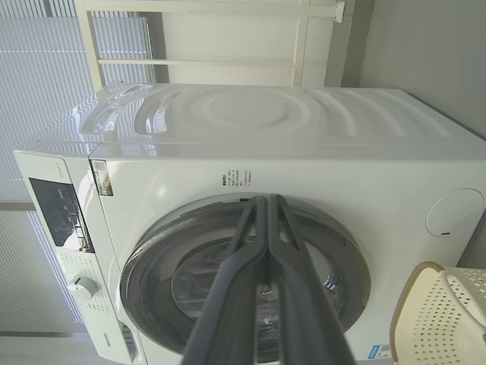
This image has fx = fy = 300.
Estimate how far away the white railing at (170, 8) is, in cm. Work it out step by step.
Actual size ≈ 90.3 cm
Edge pixels: (76, 11), (342, 5)
Size in pixels = √((342 - 76)² + (11 - 5)²) = 266 px
Distance = focal length × actual size / size in pixels = 300 × 90.3 / 266 = 101.8 cm
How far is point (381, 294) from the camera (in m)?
0.606
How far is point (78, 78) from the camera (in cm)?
123.3
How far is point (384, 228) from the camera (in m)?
0.518
